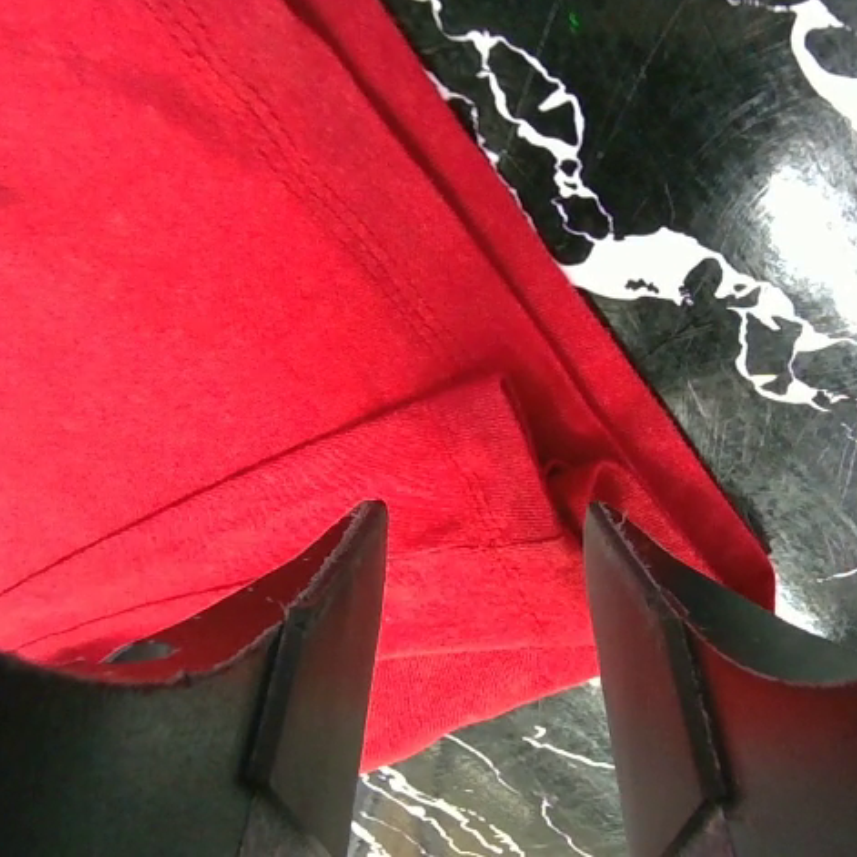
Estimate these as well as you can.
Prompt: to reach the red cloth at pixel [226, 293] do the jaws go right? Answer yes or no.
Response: No.

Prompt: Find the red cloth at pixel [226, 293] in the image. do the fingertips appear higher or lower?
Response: The fingertips are lower in the image.

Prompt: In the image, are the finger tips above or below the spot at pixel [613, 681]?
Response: The finger tips appear above the spot at pixel [613, 681] in the image.

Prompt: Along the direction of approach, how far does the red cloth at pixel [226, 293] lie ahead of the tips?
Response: The red cloth at pixel [226, 293]: 44 mm.

